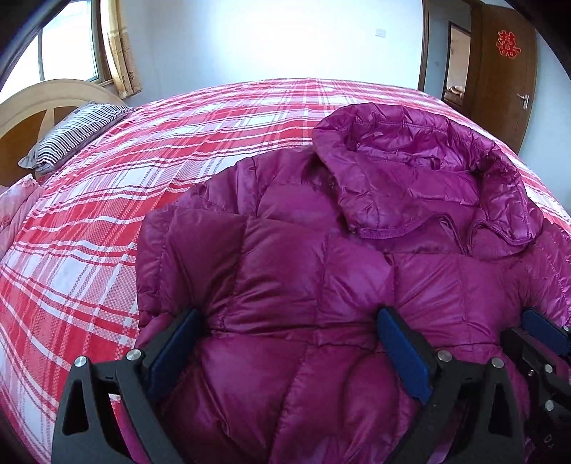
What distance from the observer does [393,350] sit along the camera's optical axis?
8.3cm

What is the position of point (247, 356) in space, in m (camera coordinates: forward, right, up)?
(0.091, -0.018, -0.051)

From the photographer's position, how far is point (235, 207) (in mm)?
143

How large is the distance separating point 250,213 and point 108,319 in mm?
141

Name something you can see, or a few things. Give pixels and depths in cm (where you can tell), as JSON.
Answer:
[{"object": "headboard", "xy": [43, 103]}, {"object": "red plaid bedspread", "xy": [107, 221], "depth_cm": 19.2}, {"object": "striped pillow", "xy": [75, 135]}]

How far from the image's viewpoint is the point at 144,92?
136.9 cm

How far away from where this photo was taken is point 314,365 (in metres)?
0.088

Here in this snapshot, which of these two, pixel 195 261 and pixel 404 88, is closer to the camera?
pixel 195 261

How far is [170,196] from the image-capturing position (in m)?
0.211

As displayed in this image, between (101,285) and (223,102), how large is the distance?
544 mm

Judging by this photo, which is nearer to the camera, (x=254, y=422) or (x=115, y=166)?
(x=254, y=422)

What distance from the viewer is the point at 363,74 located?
4.635 feet

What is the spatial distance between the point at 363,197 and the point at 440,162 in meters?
0.159

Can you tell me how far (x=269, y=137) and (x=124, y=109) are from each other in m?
1.134

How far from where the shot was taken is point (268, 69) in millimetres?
1409

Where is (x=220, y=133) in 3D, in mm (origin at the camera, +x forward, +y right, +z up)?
(320, -113, 185)

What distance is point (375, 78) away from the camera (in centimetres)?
142.3
